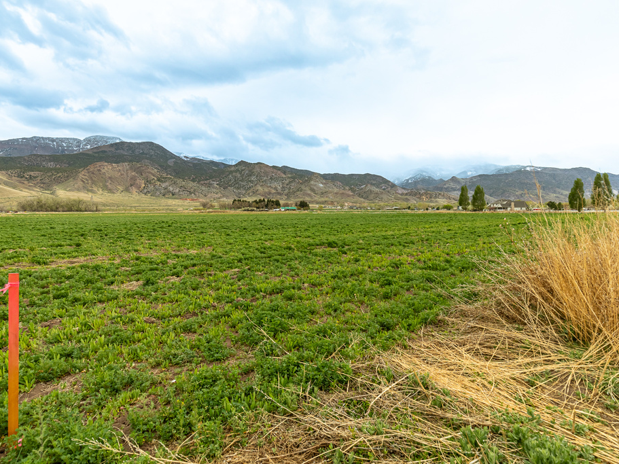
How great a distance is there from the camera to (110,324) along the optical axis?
20.3ft

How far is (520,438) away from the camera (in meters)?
2.82

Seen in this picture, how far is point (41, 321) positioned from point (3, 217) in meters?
55.0

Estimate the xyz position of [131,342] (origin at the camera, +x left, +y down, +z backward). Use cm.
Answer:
(358, 223, -549)

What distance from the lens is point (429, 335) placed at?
5.76m

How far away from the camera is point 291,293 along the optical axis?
8251 mm

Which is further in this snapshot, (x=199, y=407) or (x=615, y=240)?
(x=615, y=240)

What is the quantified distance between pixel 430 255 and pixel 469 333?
7.97 m

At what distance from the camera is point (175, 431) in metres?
3.35

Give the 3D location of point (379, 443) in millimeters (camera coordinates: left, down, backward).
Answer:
(-747, 2284, -3014)

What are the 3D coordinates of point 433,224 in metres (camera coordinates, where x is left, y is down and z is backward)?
(-13.54, -0.76, -30.85)

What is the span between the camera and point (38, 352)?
4.91m

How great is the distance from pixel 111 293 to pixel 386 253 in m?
11.6

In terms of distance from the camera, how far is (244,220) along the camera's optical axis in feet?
135

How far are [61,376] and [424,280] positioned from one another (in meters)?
9.47

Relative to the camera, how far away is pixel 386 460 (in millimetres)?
2797

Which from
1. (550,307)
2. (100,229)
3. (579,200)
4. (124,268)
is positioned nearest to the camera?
(550,307)

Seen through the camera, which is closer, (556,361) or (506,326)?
(556,361)

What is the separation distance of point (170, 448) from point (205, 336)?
8.34ft

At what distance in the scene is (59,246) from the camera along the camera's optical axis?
52.8 ft

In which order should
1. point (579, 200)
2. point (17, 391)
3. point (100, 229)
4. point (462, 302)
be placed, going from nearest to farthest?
1. point (17, 391)
2. point (462, 302)
3. point (579, 200)
4. point (100, 229)

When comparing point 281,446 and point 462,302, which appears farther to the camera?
point 462,302

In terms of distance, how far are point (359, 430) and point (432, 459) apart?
2.61ft
